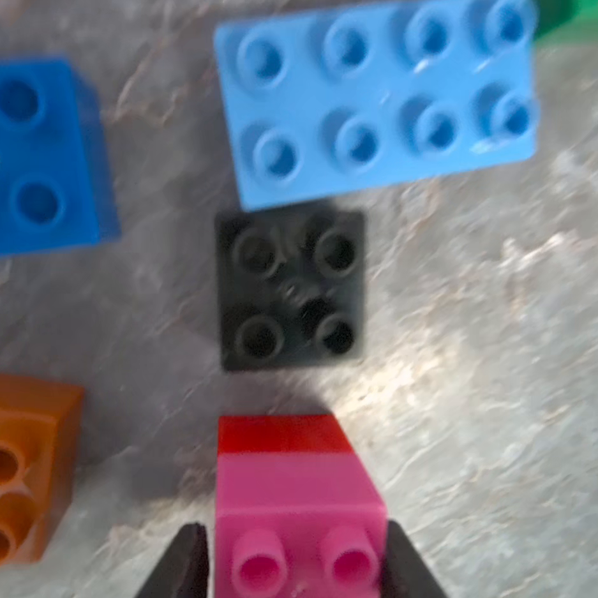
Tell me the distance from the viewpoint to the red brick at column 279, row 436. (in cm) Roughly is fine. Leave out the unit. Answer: 10
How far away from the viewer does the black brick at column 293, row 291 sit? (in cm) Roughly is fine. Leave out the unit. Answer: 9
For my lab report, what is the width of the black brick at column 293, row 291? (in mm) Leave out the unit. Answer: 31
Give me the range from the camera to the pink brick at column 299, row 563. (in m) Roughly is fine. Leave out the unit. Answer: 0.08
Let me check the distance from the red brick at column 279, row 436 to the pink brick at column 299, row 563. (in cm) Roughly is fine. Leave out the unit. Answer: 3
